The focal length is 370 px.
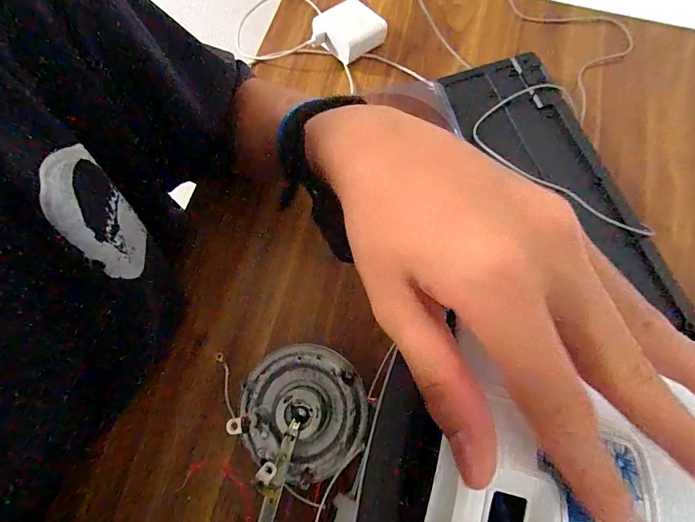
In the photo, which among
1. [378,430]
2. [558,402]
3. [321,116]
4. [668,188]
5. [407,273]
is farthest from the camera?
[668,188]

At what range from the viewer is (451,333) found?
0.124 m

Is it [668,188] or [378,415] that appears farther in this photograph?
[668,188]

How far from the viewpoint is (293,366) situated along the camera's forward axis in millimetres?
333

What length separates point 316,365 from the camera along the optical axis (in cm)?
32.9

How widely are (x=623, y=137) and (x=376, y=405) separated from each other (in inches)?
17.28

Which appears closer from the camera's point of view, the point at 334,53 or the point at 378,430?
the point at 378,430

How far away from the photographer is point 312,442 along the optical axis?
0.318 meters

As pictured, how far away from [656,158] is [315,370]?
46.3cm

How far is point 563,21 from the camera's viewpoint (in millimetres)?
492

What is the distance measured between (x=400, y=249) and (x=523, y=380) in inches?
2.29

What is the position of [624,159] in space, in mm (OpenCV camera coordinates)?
(341, -125, 456)

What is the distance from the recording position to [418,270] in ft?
0.424

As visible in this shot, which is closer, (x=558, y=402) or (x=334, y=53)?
(x=558, y=402)

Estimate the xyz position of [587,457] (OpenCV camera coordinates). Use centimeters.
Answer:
(7.2, 5.9, 11.1)

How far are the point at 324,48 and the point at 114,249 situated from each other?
36.6 cm

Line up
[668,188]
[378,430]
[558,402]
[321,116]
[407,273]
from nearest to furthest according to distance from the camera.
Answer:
[558,402] < [407,273] < [321,116] < [378,430] < [668,188]

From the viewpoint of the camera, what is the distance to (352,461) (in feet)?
1.030

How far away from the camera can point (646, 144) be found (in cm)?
44.3

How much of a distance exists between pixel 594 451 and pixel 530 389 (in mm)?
24

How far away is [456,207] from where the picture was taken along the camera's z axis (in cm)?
12.5

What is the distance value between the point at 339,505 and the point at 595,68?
0.570 m

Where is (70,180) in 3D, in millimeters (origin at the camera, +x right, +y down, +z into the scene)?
(-156, -45, 209)
